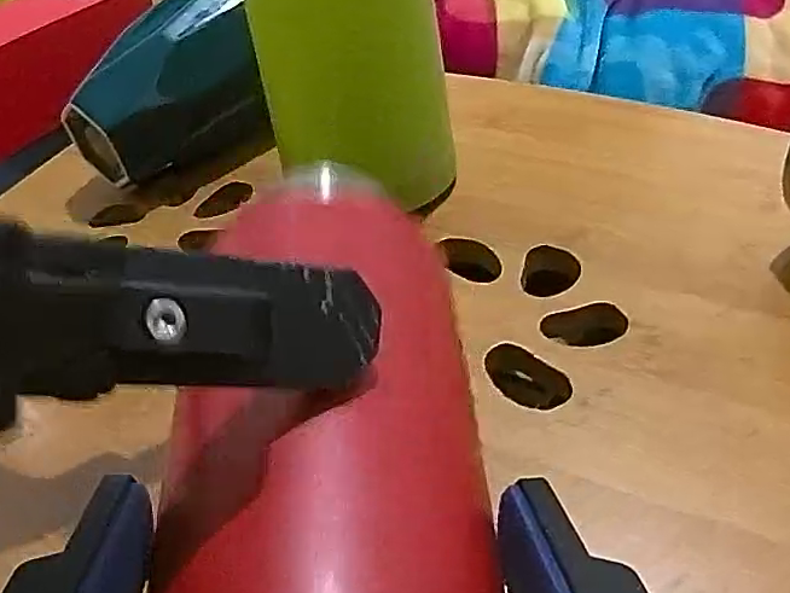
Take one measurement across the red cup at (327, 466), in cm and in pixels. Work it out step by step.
Real size ≈ 5.3 cm
Edges: (166, 466), (483, 466)
Size in pixels = 483 − 166 = 317 px
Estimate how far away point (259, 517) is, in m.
0.104
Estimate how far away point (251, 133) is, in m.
0.328
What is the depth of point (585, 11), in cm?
47.5
